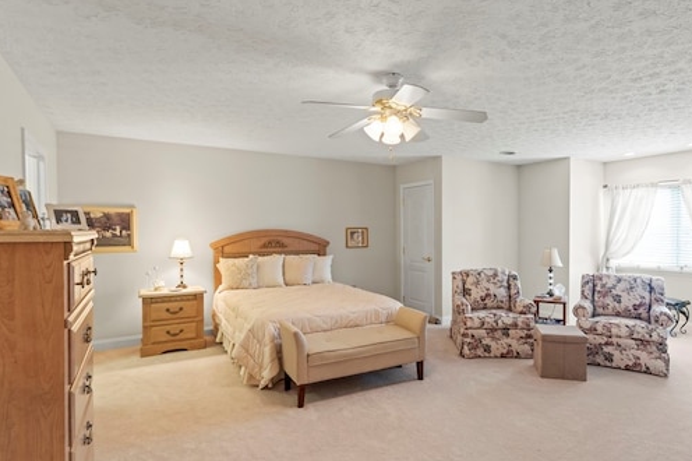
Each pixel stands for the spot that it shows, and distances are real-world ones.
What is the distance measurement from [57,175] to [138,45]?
3108 mm

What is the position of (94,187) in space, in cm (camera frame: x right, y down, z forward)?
(-299, -51, 505)

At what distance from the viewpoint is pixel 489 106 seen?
11.7 ft

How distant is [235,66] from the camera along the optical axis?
2.80 m

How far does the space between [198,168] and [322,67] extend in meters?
3.39

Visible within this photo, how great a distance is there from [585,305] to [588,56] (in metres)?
3.01

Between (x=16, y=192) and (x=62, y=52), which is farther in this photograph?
(x=62, y=52)

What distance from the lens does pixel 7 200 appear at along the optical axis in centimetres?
210

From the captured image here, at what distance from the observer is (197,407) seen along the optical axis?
3.50 m

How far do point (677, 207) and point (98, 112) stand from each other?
295 inches

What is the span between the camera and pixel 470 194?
6361 millimetres

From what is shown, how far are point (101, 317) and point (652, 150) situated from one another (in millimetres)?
7583

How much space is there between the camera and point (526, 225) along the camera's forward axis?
6737mm

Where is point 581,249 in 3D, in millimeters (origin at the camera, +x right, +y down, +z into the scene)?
(3782, 303, 6148)

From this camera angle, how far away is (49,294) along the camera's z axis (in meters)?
1.51

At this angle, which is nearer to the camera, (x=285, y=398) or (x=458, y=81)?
(x=458, y=81)

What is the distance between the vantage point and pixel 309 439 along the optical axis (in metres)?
2.90

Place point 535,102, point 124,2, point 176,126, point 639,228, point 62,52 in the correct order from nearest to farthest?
point 124,2
point 62,52
point 535,102
point 176,126
point 639,228

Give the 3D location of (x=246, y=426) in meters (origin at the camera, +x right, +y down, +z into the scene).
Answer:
(-0.74, 1.48, 3.13)

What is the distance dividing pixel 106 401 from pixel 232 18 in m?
3.32

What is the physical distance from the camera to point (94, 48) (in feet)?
8.48

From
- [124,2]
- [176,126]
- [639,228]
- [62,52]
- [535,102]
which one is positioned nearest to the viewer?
[124,2]

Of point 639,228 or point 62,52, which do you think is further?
point 639,228
